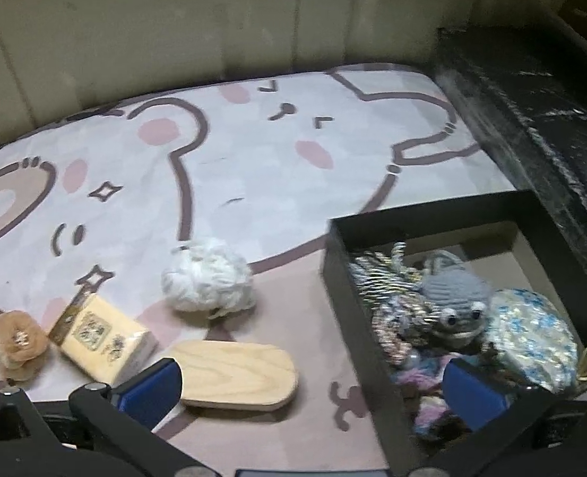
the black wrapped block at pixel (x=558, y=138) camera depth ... 338 millimetres
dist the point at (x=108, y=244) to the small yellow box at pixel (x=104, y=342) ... 98 millimetres
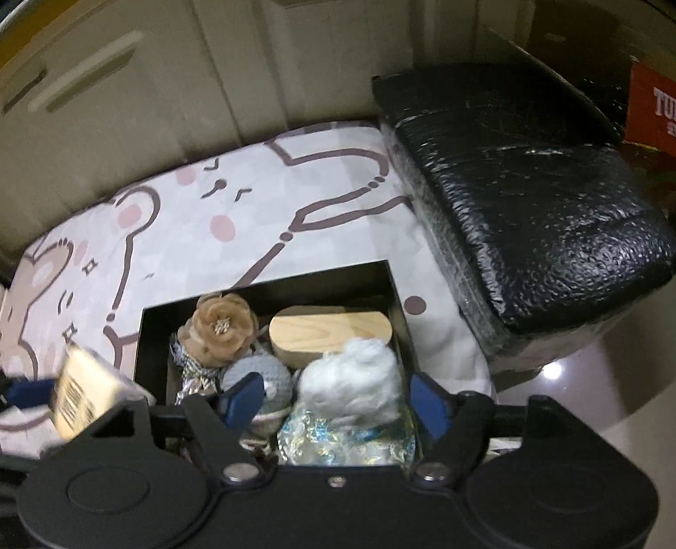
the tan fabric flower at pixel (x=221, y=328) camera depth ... 218 millimetres
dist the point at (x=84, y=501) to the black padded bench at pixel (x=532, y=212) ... 291 millimetres
